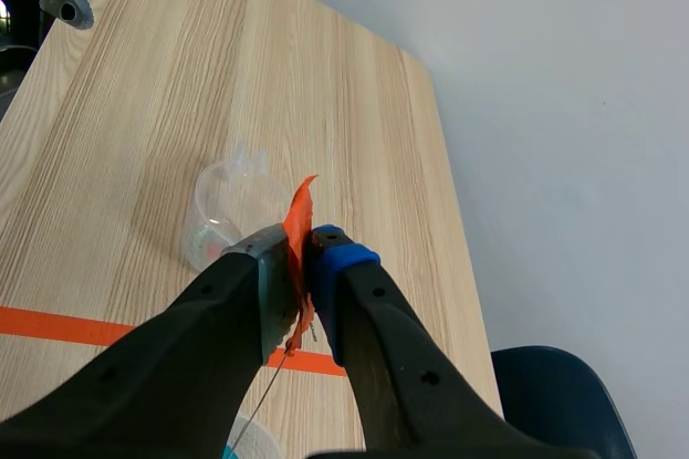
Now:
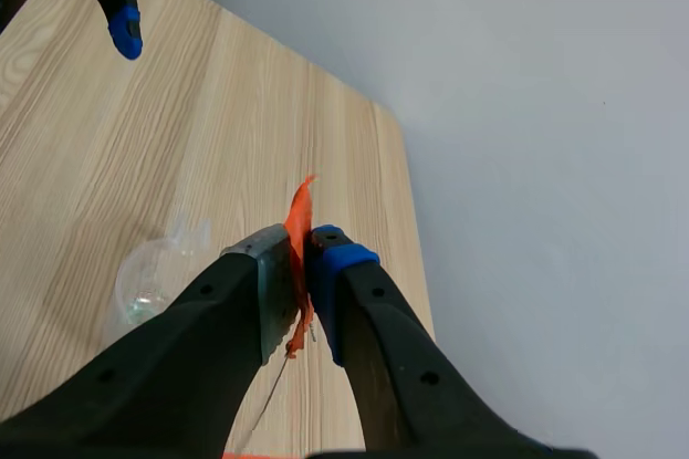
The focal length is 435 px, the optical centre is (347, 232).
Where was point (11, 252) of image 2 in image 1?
[101, 181]
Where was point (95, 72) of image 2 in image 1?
[149, 27]
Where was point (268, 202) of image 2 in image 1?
[310, 141]
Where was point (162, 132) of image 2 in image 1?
[211, 79]
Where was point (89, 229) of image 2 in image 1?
[160, 163]
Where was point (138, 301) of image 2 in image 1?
[209, 221]
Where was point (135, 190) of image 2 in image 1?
[194, 130]
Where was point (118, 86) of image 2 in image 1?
[170, 39]
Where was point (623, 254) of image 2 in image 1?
[655, 184]
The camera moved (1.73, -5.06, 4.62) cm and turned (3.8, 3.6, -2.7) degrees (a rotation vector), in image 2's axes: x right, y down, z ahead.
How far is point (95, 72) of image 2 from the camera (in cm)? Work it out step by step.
Same point in image 1: (149, 27)
Lens distortion: small
With the camera's turn undone = (149, 27) rotated by (-3.8, -3.6, 2.7) degrees = (131, 46)
Shift in x = 131 − 95 = 36 px
Pixels from centre = 131 − 347 = -216 px
Depth = (focal length × move right − pixels from centre × move ahead) ÷ shift = (435 × 1.73 − (-216) × 4.62) ÷ 36 = (752.55 − (-997.92)) ÷ 36 = 1750.47 ÷ 36 = 48.6 cm
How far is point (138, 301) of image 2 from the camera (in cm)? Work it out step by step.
Same point in image 1: (209, 221)
Lens distortion: small
With the camera's turn undone = (209, 221) rotated by (-3.8, -3.6, 2.7) degrees = (178, 243)
Shift in y = 243 − 301 = -58 px
Pixels from centre = 243 − 232 = 11 px
Depth = (focal length × move down − pixels from centre × move ahead) ÷ shift = (435 × (-5.06) − 11 × 4.62) ÷ (-58) = (-2201.1 − 50.82) ÷ (-58) = -2251.92 ÷ (-58) = 38.8 cm
